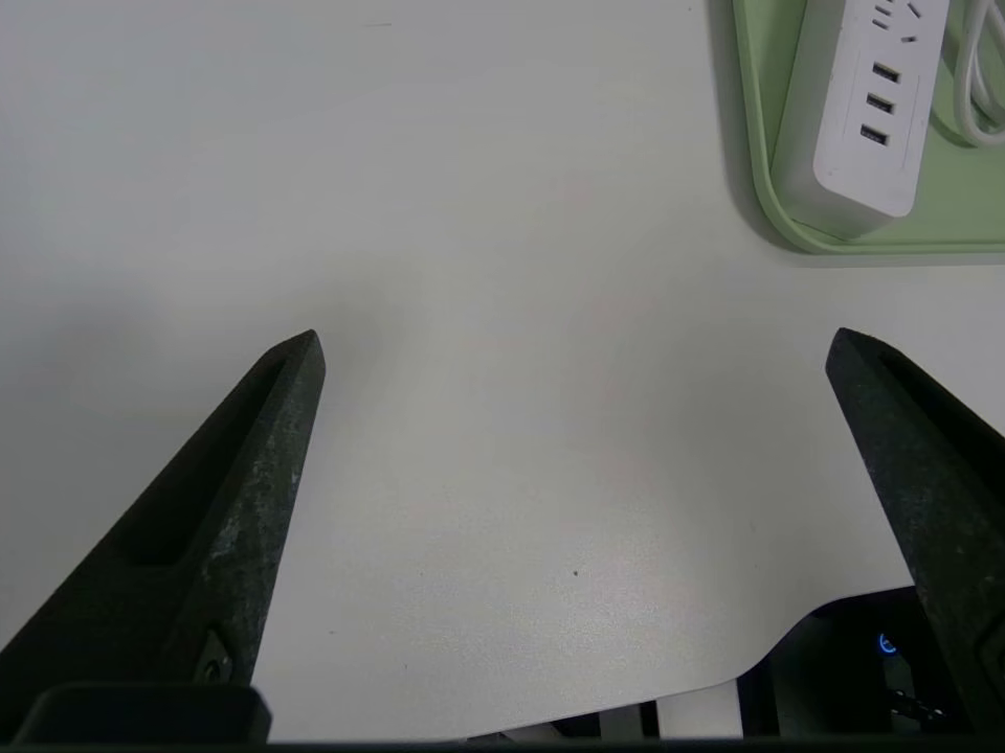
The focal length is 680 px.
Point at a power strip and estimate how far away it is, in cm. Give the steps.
Pixel: (867, 53)
Edge pixels: (787, 99), (927, 124)
Span in pixels = √((927 − 787)² + (124 − 99)²) = 142 px
Physical span ≈ 5.6 cm
Depth = focal length × physical span ÷ span in pixels = 680 × 5.6 ÷ 142 = 26.8 cm
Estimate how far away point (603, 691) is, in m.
0.252
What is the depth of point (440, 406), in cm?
24.8
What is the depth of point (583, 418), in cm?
26.1
